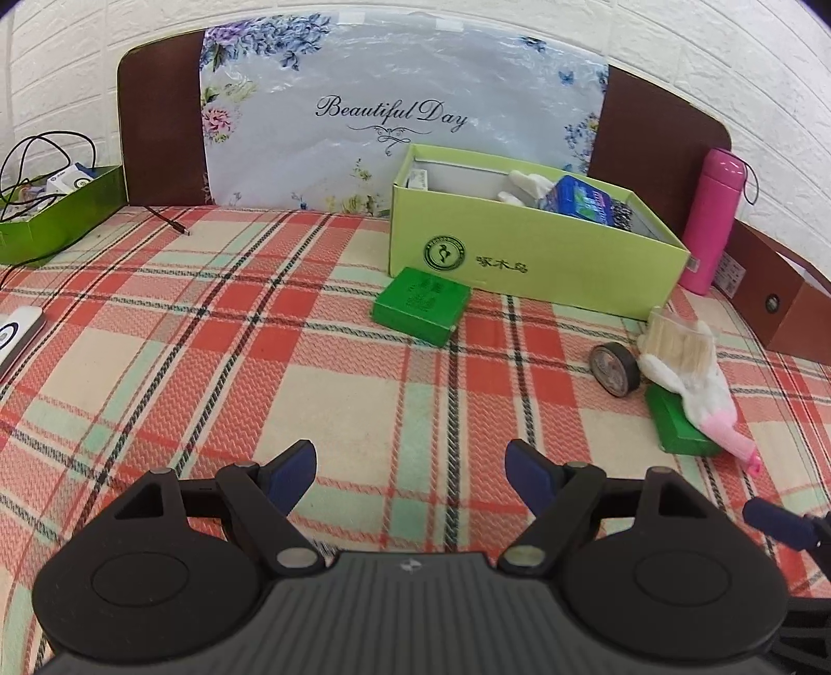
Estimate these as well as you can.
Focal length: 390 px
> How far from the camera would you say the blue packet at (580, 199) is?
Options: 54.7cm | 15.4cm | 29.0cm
29.0cm
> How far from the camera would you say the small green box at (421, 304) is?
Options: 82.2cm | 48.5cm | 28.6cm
28.6cm
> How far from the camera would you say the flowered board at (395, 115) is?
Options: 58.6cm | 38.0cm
38.0cm
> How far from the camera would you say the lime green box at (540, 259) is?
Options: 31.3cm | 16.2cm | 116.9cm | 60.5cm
31.3cm
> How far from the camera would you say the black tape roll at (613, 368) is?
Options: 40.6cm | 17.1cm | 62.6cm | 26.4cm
26.4cm
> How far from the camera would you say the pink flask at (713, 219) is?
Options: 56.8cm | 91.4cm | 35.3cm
35.3cm
